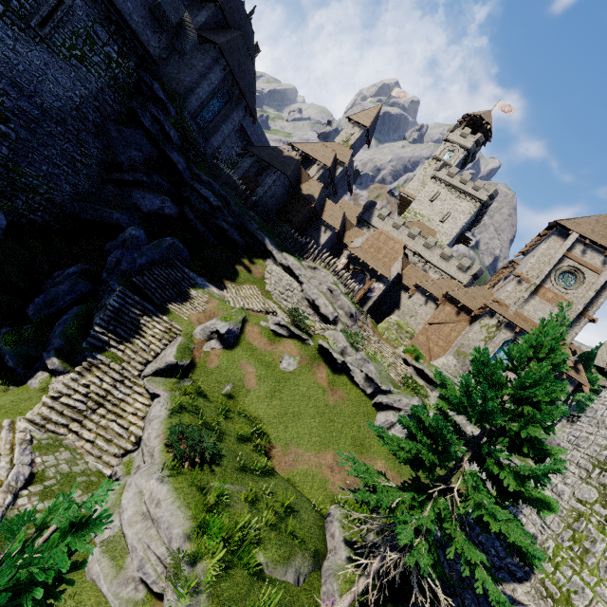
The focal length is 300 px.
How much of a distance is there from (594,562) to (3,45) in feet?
100

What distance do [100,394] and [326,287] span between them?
61.3ft

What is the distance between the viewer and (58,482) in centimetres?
959

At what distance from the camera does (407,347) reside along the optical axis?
28906mm

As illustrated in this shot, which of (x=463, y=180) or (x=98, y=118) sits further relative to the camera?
(x=463, y=180)

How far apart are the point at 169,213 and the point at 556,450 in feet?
84.4

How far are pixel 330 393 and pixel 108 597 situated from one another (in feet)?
41.9

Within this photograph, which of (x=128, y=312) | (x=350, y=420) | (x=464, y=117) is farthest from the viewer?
(x=464, y=117)

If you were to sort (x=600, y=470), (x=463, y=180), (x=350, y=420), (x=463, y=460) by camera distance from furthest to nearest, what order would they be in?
1. (x=463, y=180)
2. (x=350, y=420)
3. (x=600, y=470)
4. (x=463, y=460)

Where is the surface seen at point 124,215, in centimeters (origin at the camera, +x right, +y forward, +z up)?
(-1297, 2202, 636)

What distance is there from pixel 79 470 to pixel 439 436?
1165 cm

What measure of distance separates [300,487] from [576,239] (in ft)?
93.5

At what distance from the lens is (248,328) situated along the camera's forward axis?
19953 mm

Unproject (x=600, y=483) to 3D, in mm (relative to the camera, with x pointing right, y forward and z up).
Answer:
(8542, 8719, -5163)

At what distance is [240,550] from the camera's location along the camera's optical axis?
758cm

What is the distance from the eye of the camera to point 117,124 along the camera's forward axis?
68.3 ft

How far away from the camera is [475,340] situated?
2480 centimetres

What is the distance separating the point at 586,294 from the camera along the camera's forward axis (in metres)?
23.4

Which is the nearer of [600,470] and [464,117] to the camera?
[600,470]

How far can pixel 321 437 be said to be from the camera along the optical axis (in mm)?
15727

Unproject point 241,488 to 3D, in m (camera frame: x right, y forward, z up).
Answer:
(-2.11, 10.32, -6.31)

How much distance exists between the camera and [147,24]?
61.5ft

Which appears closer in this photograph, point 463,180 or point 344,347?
point 344,347
